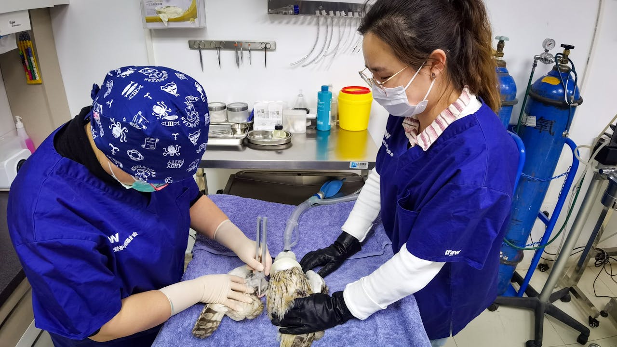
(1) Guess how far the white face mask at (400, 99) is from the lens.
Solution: 118.3 centimetres
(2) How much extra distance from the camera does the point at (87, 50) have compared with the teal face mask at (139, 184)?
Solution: 108.7 centimetres
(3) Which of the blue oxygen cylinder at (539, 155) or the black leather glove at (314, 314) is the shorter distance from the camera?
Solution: The black leather glove
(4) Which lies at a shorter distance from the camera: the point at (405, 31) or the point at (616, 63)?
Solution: The point at (405, 31)
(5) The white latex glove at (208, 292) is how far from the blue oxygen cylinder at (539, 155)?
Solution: 165.9 centimetres
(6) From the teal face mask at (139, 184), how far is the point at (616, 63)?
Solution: 225.1 centimetres
